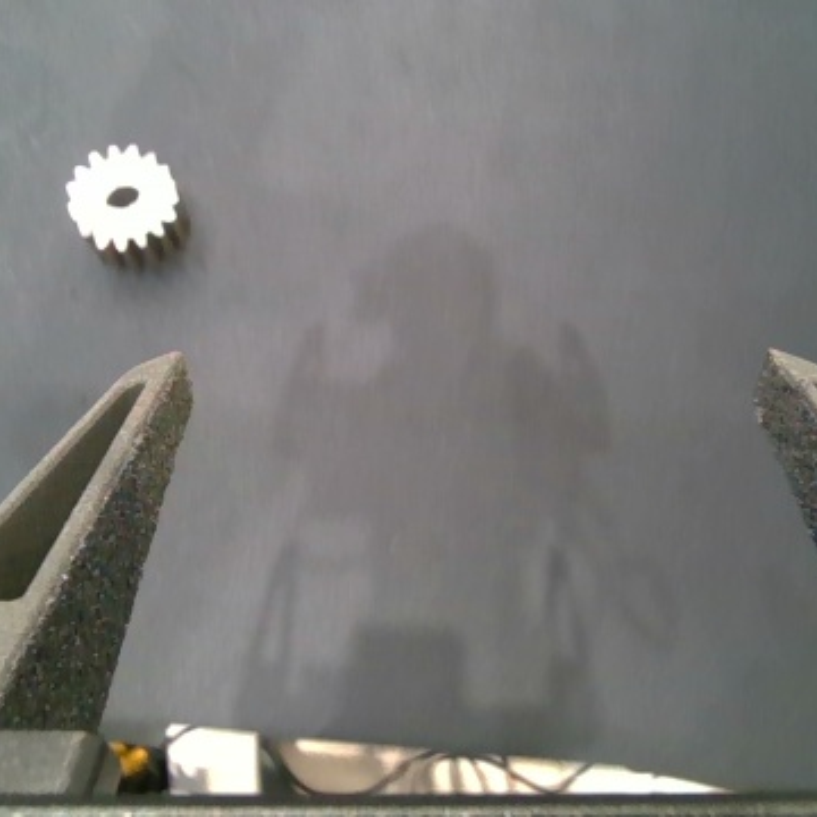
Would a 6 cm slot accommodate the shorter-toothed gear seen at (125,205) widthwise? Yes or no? Yes
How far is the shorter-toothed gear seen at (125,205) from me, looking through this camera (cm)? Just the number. 29.7
